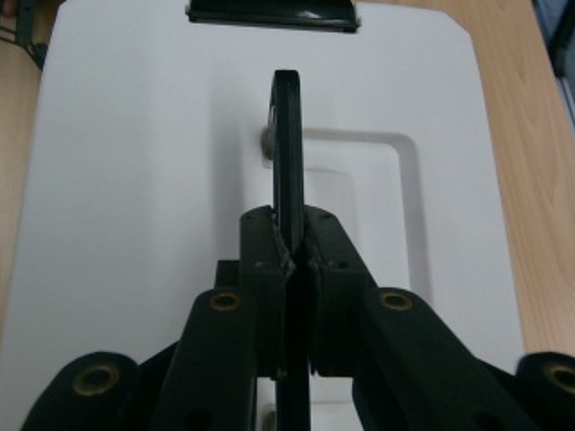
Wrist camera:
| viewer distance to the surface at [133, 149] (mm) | 161 |
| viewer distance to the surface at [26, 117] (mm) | 316 |
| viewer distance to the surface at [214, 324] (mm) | 66 |
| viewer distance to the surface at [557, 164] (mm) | 412 |
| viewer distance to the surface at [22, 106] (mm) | 318 |
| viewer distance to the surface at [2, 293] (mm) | 277 |
